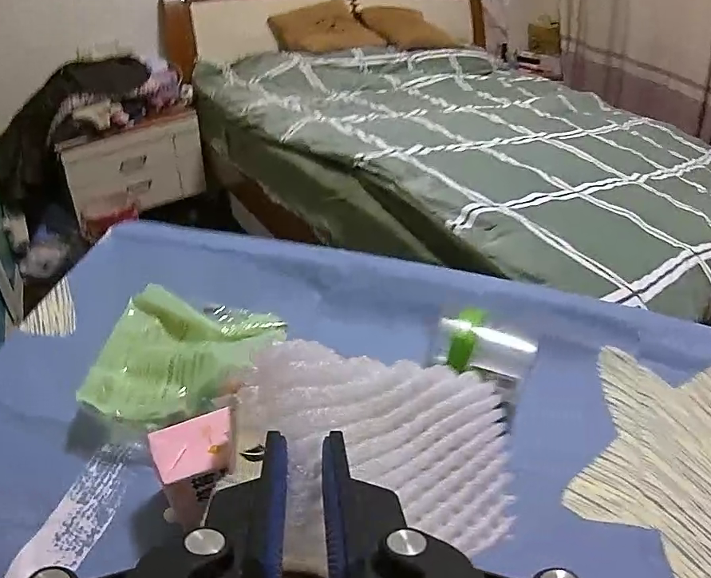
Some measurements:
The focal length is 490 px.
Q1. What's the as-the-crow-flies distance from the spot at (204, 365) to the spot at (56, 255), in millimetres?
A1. Roughly 1811 millimetres.

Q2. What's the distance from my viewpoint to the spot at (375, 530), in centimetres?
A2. Roughly 8.3 centimetres.

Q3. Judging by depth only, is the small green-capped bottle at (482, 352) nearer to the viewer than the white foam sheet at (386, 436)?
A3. No.

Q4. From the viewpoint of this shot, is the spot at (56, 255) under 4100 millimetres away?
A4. Yes.

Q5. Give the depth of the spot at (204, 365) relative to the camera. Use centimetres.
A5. Roughly 32.1 centimetres.

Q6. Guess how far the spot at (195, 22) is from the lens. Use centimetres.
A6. Roughly 195.8 centimetres.

